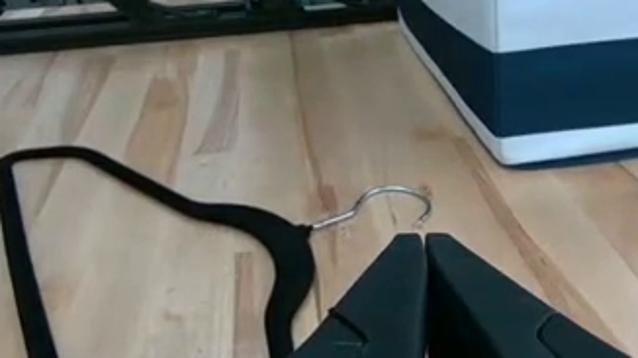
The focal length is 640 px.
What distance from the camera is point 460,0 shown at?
412mm

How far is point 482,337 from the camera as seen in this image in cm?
6.8

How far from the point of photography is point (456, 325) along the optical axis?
3.08 inches

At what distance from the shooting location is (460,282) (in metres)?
0.083

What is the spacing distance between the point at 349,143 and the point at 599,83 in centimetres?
18.7

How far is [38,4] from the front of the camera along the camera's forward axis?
806 mm

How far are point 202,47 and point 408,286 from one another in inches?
25.31

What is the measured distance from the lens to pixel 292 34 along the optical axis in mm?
710

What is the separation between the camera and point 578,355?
0.205ft

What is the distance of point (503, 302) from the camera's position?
76mm

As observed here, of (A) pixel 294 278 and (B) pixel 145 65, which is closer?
(A) pixel 294 278

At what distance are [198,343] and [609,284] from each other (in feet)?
0.721

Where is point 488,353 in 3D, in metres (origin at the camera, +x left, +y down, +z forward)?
(-0.018, 0.018, 0.065)

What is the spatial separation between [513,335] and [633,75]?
407 mm

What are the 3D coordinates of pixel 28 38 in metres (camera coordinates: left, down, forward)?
(0.317, -0.155, 0.723)

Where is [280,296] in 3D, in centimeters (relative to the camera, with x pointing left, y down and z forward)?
(2.0, 6.3, 35.0)

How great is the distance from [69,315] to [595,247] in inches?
11.72

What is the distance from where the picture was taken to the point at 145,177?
1.547 feet

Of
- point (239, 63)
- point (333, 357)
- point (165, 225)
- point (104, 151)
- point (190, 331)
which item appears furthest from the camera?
point (239, 63)

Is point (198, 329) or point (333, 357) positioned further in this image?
point (198, 329)

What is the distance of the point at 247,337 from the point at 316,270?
5.9 centimetres

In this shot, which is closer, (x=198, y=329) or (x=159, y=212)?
(x=198, y=329)

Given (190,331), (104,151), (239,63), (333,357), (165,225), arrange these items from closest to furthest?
1. (333,357)
2. (190,331)
3. (165,225)
4. (104,151)
5. (239,63)
